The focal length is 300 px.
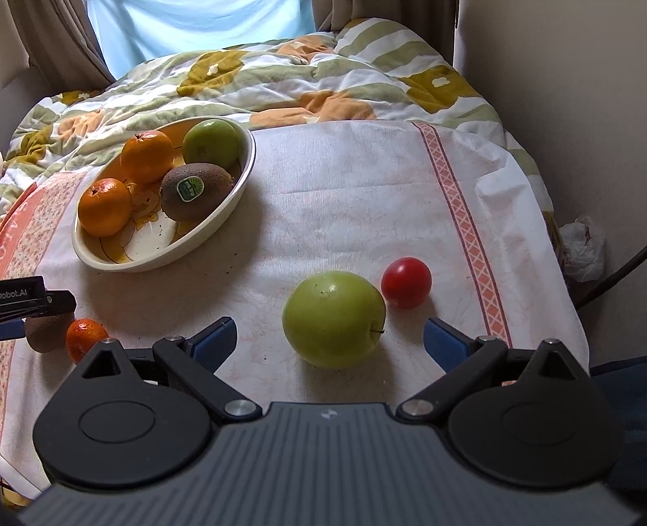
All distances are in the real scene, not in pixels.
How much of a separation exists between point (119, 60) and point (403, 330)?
1842 mm

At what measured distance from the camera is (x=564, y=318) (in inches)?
4.98

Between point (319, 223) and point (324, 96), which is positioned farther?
point (324, 96)

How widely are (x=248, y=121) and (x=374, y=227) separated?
522mm

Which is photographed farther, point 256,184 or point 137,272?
point 256,184

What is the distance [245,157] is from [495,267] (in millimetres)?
222

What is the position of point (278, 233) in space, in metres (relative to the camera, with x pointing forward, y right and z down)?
(0.233, -0.037, -0.012)

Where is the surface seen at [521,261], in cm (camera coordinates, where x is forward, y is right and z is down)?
(18.3, 13.8, 1.0)

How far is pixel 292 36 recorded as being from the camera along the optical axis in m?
1.178

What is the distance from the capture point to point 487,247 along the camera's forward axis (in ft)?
0.694

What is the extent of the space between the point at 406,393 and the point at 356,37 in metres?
1.086

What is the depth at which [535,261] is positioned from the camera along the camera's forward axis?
0.164 m

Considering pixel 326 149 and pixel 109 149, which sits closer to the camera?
pixel 326 149

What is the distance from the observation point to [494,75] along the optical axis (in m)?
0.815

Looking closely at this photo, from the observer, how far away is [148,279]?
21.5 centimetres

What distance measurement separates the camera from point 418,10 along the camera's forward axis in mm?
925

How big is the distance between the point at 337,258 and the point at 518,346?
5.65 inches

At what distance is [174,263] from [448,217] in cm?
22.5

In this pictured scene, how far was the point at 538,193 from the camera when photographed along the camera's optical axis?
434 millimetres

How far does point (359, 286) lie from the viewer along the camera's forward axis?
0.151 meters

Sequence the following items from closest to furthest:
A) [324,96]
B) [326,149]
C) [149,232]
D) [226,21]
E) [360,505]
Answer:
1. [360,505]
2. [149,232]
3. [326,149]
4. [324,96]
5. [226,21]

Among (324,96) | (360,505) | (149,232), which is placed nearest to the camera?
(360,505)

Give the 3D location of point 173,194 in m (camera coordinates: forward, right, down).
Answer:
(0.206, -0.117, -0.041)
